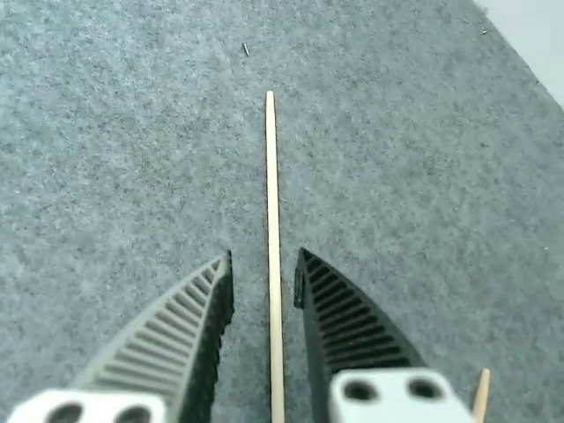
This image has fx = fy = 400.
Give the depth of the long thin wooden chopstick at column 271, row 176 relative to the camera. 21.8 centimeters
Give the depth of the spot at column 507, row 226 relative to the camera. 26.0 centimeters
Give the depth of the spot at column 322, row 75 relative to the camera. 26.5 centimeters
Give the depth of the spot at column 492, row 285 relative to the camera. 23.9 centimeters
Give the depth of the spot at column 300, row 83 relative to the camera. 25.6 centimeters
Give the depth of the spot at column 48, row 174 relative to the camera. 18.4 centimeters
